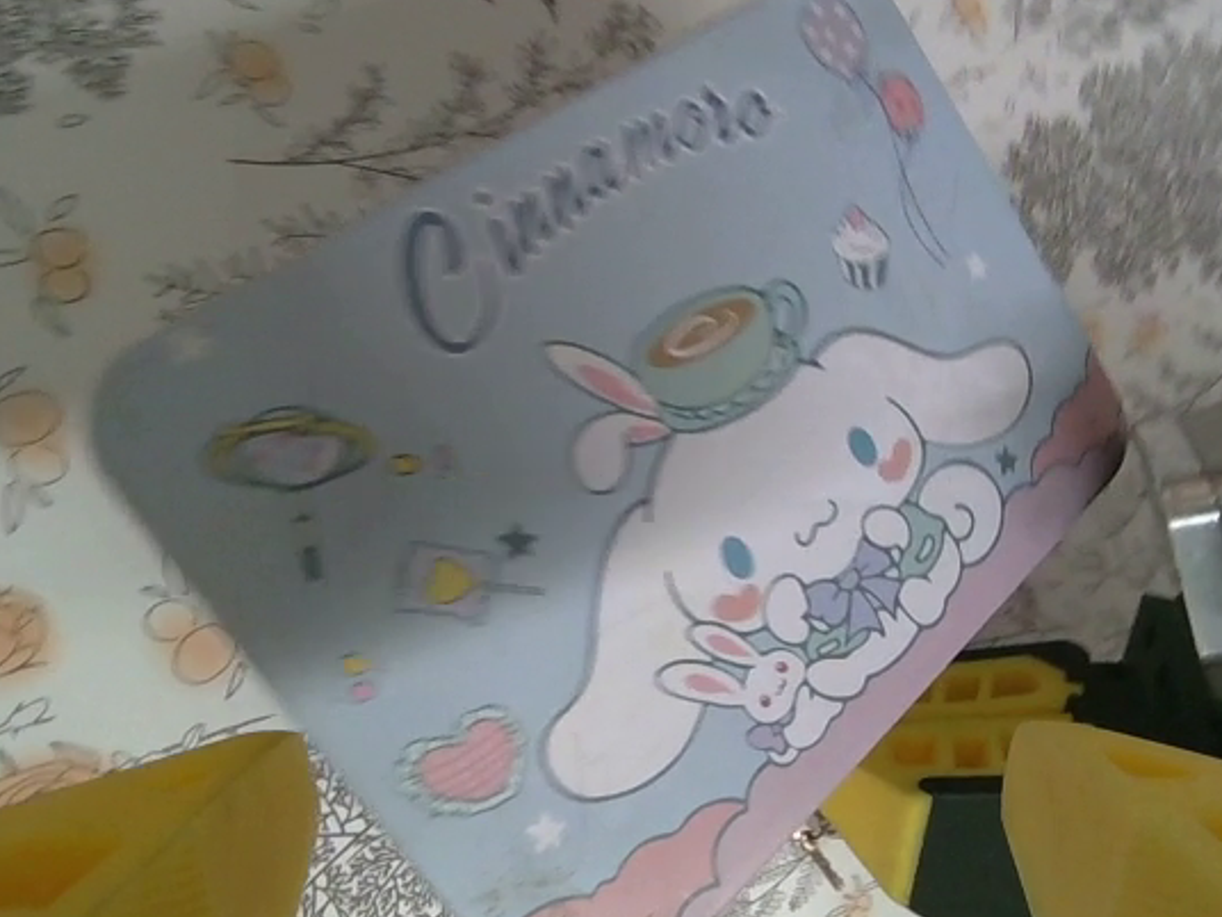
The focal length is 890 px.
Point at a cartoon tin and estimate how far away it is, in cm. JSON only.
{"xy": [591, 418], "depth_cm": 14.9}
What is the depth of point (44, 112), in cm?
19.0
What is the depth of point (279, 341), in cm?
13.2
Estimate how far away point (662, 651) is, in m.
0.150
